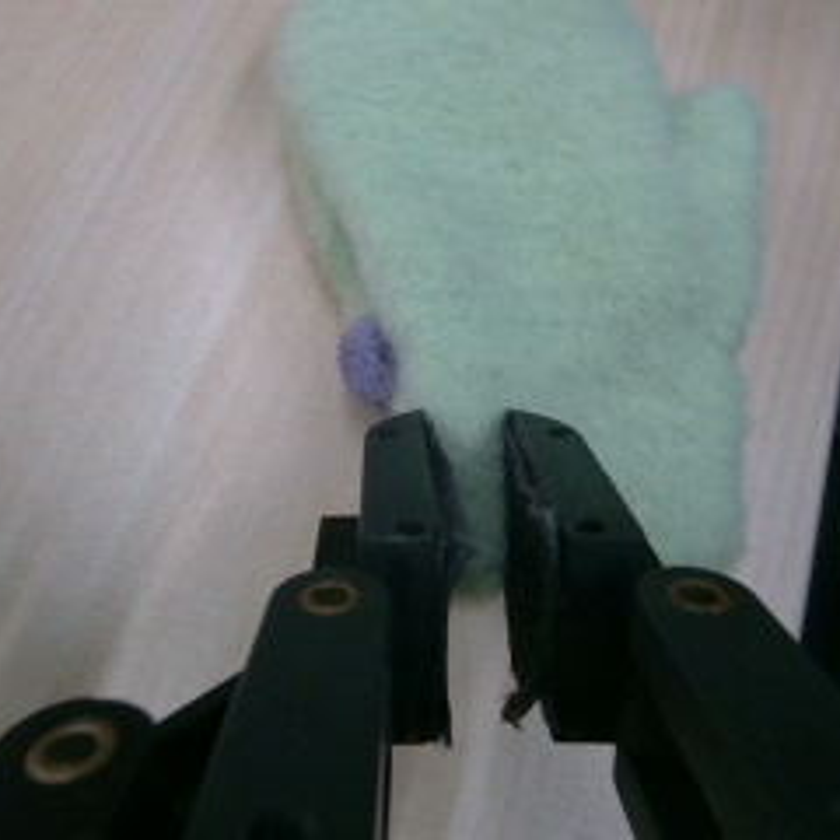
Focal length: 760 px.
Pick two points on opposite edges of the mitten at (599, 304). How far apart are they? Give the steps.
True size: about 6.8 cm
Edge pixels: (337, 304), (754, 304)
Apparent size = 754 - 337 = 417 px
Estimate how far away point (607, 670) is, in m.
0.071
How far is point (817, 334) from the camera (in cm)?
14.6
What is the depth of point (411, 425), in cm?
9.0
